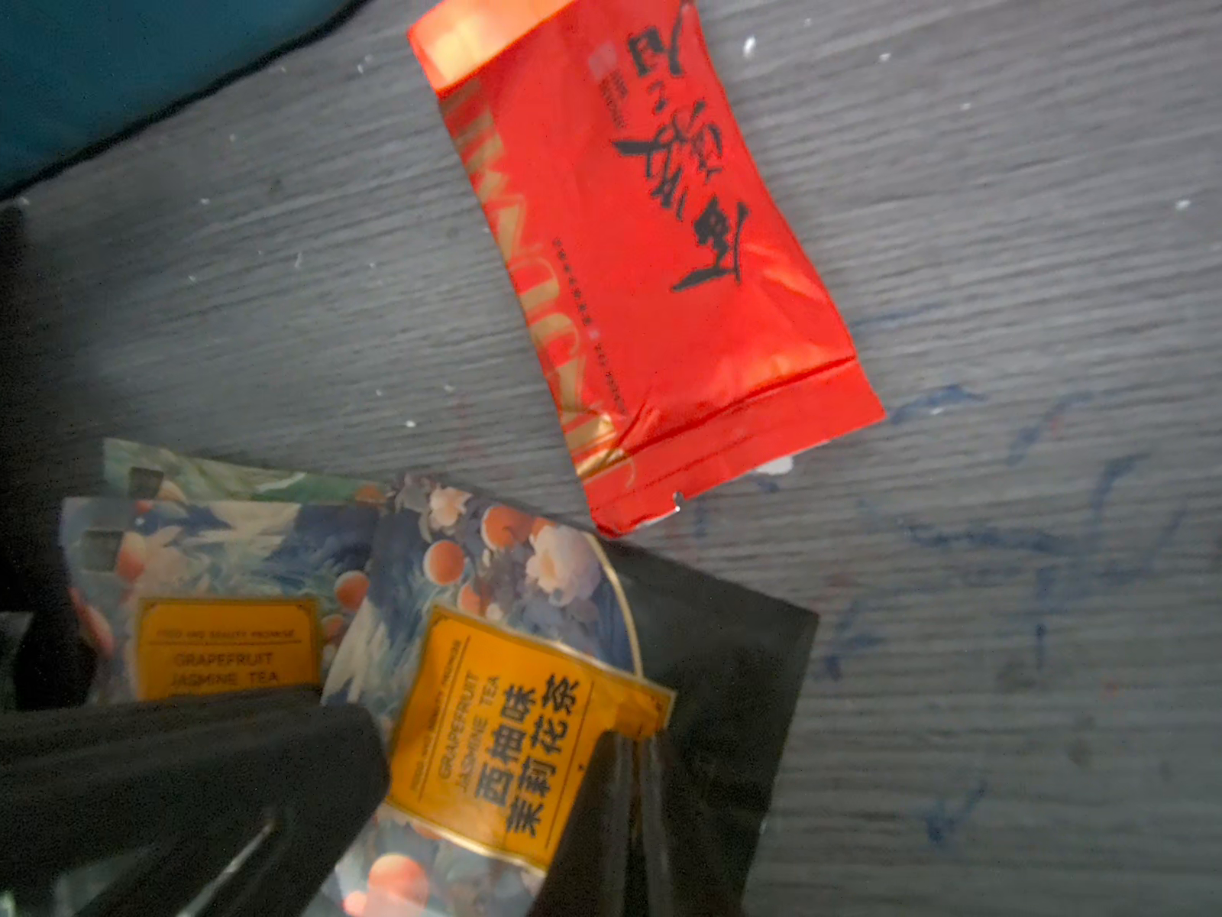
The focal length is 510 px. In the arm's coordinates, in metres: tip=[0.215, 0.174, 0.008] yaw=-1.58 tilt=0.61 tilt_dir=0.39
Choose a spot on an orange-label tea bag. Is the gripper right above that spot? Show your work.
Orange-label tea bag: at (496, 715)
Going straight down, the gripper lands at: (653, 754)
Gap right in the image ≈ -0.026 m
Gap up in the image ≈ 0.007 m
Image right, in the arm's axes = (cos(yaw), sin(yaw)) = (cos(-1.58), sin(-1.58)) = (-0.009, -1.000)
Image up, in the arm's axes = (-sin(yaw), cos(yaw)) = (1.000, -0.009)
Move = gap right * image right + gap up * image up = -0.026 * (-0.009, -1.000) + 0.007 * (1.000, -0.009) = (0.007, 0.026) m
New position = tip + move = (0.215, 0.174) + (0.007, 0.026) = (0.222, 0.200) m
Length of the move = sqrt(0.007^2 + 0.026^2) = 0.027 m
Lined up (within 0.02 m)? 0.027 >= 0.02, so no
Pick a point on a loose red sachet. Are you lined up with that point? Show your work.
Loose red sachet: at (654, 254)
Going straight down, the gripper lands at: (653, 754)
Gap right in the image ≈ 0.003 m
Gap up in the image ≈ 0.083 m
Image right, in the arm's axes = (cos(yaw), sin(yaw)) = (cos(-1.58), sin(-1.58)) = (-0.009, -1.000)
Image up, in the arm's axes = (-sin(yaw), cos(yaw)) = (1.000, -0.009)
Move = gap right * image right + gap up * image up = 0.003 * (-0.009, -1.000) + 0.083 * (1.000, -0.009) = (0.083, -0.004) m
New position = tip + move = (0.215, 0.174) + (0.083, -0.004) = (0.298, 0.170) m
Length of the move = sqrt(0.083^2 + (-0.004)^2) = 0.083 m
Lined up (within 0.02 m)? 0.083 >= 0.02, so no
